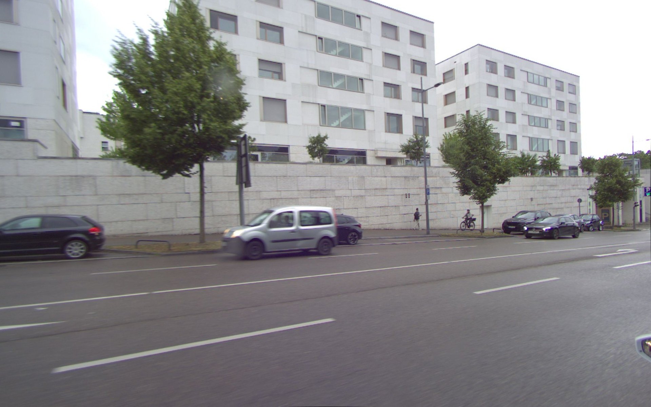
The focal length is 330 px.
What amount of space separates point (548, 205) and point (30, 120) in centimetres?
4892

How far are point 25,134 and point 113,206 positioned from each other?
778 centimetres

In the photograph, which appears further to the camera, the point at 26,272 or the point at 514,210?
the point at 514,210

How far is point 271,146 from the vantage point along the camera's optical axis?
27402 mm

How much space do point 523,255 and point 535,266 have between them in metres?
2.89

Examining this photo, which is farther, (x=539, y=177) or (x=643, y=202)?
(x=643, y=202)

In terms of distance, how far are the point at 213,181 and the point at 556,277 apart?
17845mm

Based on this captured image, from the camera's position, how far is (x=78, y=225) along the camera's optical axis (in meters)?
11.0

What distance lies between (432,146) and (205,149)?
29541mm

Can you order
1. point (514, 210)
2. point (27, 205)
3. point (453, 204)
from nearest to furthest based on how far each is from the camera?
point (27, 205)
point (453, 204)
point (514, 210)

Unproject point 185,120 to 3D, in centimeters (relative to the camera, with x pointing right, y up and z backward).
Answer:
(-517, 300, -1215)

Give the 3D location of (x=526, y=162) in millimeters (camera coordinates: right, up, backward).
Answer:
(22850, 4801, -38448)

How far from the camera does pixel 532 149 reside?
156 ft

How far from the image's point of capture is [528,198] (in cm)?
3809

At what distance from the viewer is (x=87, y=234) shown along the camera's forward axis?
11.1m

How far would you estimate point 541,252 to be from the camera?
12388 mm

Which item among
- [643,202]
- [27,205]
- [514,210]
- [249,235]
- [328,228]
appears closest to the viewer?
[249,235]

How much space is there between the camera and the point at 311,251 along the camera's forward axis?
13024 mm

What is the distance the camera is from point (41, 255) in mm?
11236

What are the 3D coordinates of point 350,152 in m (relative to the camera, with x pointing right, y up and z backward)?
(2.08, 4.85, -31.51)

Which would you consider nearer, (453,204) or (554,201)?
(453,204)

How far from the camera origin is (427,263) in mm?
9734

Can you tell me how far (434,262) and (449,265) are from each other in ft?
1.75
